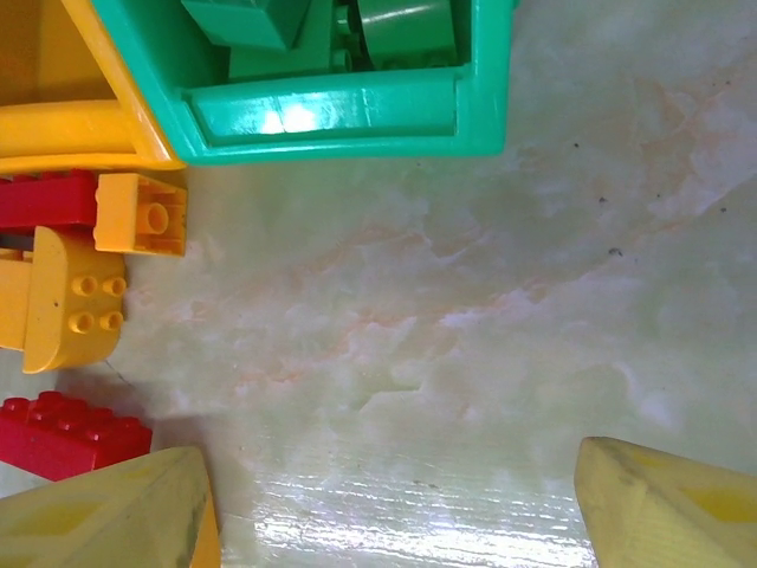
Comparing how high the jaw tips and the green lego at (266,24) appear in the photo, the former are lower.
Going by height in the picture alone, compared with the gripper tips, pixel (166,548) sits lower.
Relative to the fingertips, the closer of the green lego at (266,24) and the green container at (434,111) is the green container.
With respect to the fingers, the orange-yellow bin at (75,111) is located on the left.
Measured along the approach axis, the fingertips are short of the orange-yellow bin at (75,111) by 5 inches.
